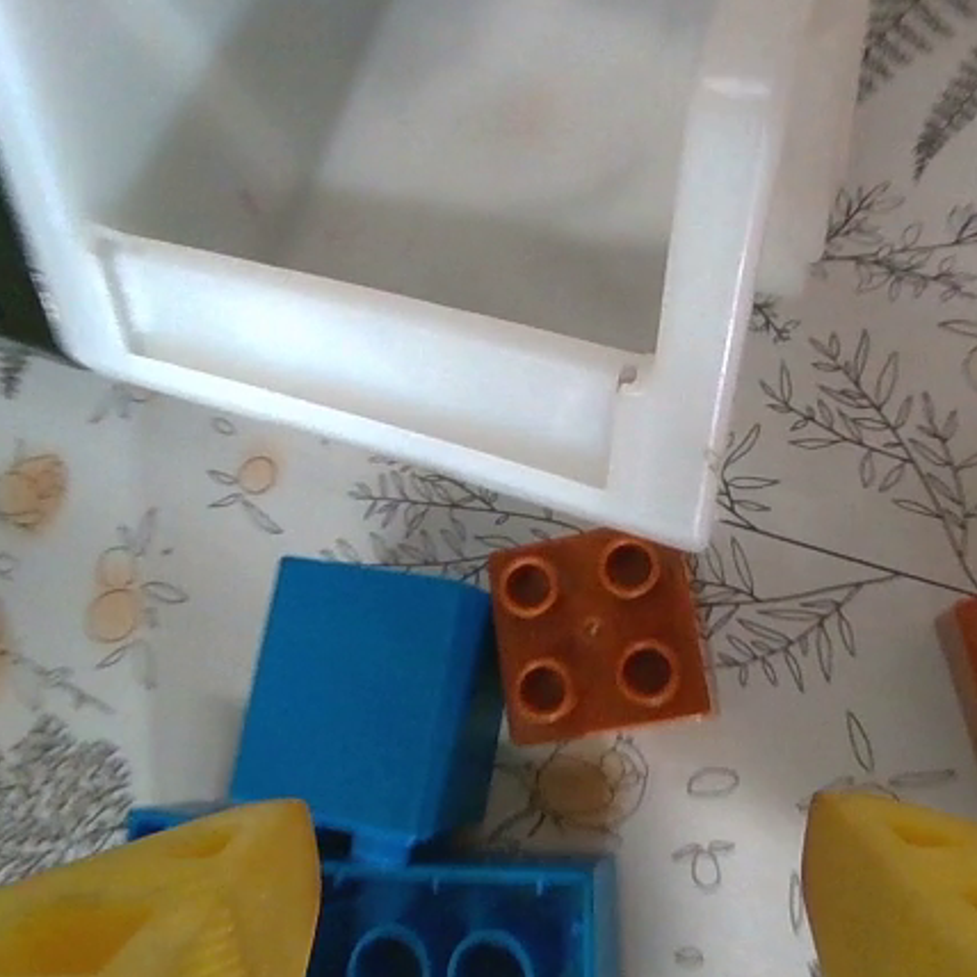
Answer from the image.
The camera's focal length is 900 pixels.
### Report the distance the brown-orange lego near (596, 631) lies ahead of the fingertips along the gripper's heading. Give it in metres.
0.047 metres

